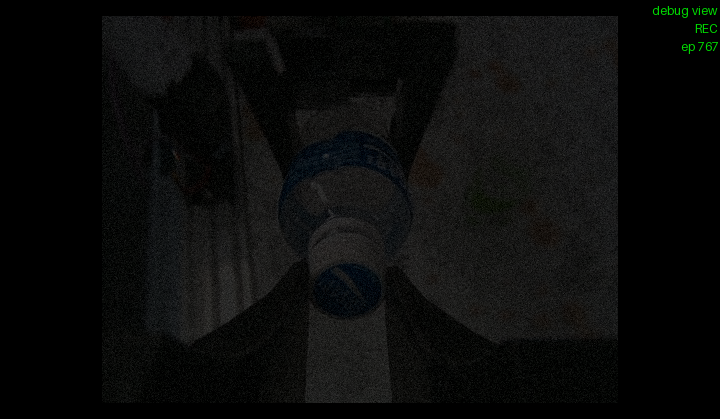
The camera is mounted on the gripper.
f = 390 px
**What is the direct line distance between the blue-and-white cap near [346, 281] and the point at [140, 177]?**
0.541 m

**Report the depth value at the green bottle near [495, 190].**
0.419 m

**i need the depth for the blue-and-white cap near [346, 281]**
0.121 m

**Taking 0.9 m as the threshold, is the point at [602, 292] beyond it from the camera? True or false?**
false

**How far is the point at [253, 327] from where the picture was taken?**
0.082 m

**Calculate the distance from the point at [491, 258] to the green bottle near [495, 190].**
0.110 m

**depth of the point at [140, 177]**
0.555 m

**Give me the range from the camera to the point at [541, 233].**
0.504 m

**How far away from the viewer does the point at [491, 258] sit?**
0.489 m

